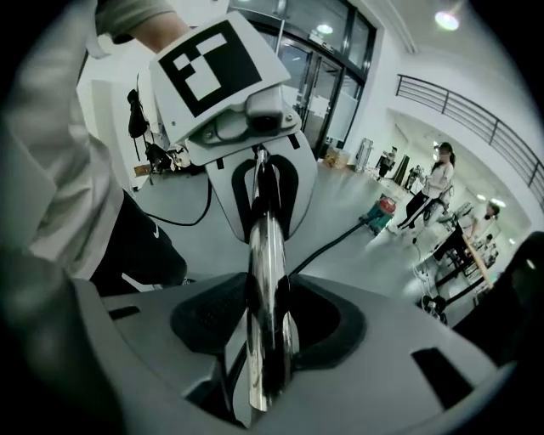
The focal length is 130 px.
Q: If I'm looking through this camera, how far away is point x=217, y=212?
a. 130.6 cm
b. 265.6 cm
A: a
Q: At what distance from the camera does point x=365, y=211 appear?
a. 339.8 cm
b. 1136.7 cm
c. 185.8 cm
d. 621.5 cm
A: c
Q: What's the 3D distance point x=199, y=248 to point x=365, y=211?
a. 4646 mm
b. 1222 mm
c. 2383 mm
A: c
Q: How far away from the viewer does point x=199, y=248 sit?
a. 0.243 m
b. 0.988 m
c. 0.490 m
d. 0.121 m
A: b
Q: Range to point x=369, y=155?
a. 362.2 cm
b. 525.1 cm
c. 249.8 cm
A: a
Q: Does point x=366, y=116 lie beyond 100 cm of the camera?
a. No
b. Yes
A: b
